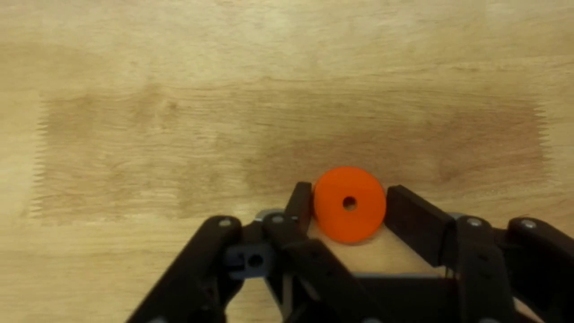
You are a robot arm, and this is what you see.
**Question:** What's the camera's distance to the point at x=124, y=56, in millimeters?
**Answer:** Maybe 189 mm.

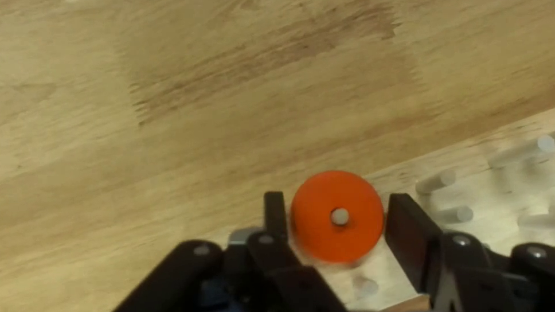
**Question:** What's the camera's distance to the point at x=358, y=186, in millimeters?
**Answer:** Maybe 169 mm.

